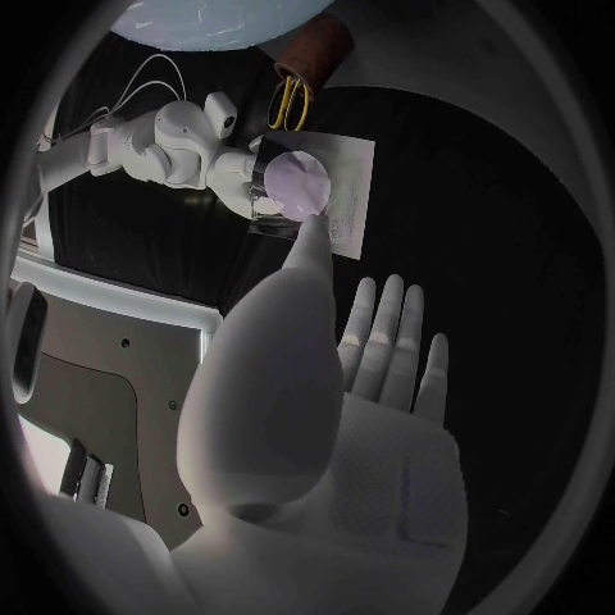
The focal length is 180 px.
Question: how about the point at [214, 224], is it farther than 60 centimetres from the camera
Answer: yep

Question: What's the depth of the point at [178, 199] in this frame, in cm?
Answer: 86.5 centimetres

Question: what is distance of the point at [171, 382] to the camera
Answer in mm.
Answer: 987 millimetres

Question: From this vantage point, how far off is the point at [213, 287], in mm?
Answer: 1419 millimetres

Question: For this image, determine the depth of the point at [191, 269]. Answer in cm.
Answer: 121.9 centimetres

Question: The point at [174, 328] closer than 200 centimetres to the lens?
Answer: yep

